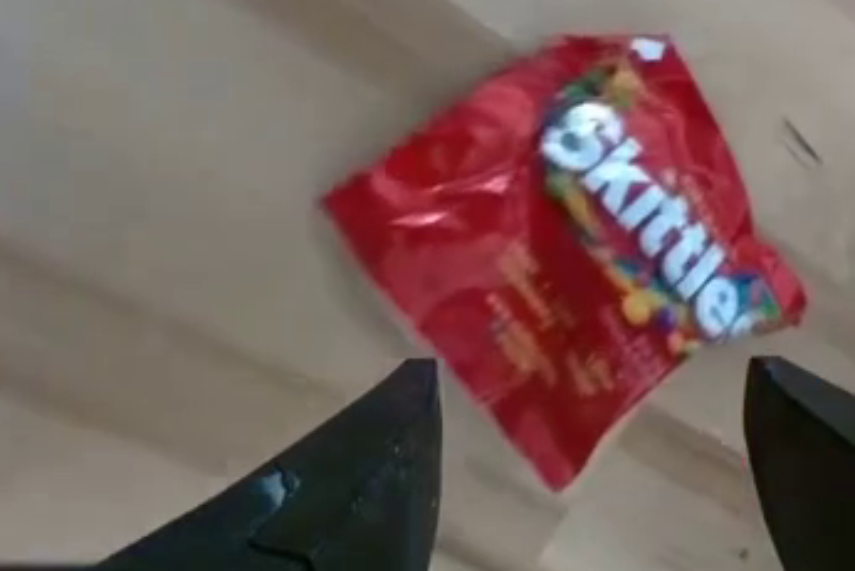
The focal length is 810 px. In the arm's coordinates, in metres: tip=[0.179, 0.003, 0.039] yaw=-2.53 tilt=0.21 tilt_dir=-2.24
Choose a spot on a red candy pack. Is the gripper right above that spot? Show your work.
Red candy pack: at (547, 223)
Going straight down, the gripper lands at: (552, 301)
Offset right in the image ≈ 0.000 m
Offset up in the image ≈ 0.014 m
Image right, in the arm's axes = (cos(yaw), sin(yaw)) = (cos(-2.53), sin(-2.53)) = (-0.819, -0.574)
Image up, in the arm's axes = (-sin(yaw), cos(yaw)) = (0.574, -0.819)
Move = offset right × image right + offset up × image up = 0.000 × (-0.819, -0.574) + 0.014 × (0.574, -0.819) = (0.008, -0.011) m
Target = tip + move = (0.179, 0.003) + (0.008, -0.011) = (0.187, -0.008) m
Length of the move = √(0.008² + (-0.011)²) = 0.014 m
Lined up (within 0.02 m)? 0.014 < 0.02, so yes
